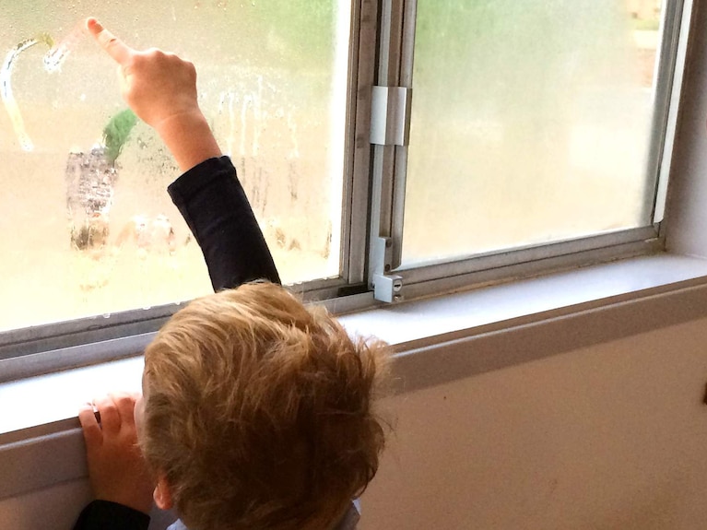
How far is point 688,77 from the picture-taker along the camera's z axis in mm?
1635

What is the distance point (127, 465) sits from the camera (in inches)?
34.1

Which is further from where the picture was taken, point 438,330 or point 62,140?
point 438,330

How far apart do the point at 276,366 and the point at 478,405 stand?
61 centimetres

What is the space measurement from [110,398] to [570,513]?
0.89 metres

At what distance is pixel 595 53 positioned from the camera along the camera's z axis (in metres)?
1.52

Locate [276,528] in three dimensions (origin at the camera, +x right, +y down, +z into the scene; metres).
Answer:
(-0.07, 0.23, 0.73)

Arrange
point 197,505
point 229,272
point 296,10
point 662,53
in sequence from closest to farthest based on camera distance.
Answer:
point 197,505 < point 229,272 < point 296,10 < point 662,53

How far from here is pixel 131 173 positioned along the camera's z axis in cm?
105

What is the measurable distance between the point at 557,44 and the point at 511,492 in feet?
2.47

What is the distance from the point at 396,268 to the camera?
4.24 ft

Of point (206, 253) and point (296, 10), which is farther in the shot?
point (296, 10)

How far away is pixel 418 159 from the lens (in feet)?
4.31

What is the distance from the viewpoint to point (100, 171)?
1016mm

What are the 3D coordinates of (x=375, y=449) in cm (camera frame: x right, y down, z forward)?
(2, 16, 76)

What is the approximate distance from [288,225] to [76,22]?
1.32 feet

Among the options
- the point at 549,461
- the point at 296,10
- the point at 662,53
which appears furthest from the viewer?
the point at 662,53

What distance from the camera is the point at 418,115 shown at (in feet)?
4.25

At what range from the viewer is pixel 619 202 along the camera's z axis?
64.9 inches

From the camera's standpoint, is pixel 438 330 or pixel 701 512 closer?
pixel 438 330

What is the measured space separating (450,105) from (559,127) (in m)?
0.27

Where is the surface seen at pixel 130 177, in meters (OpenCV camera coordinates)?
(-0.28, -0.11, 1.05)

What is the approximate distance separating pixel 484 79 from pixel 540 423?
0.56 m
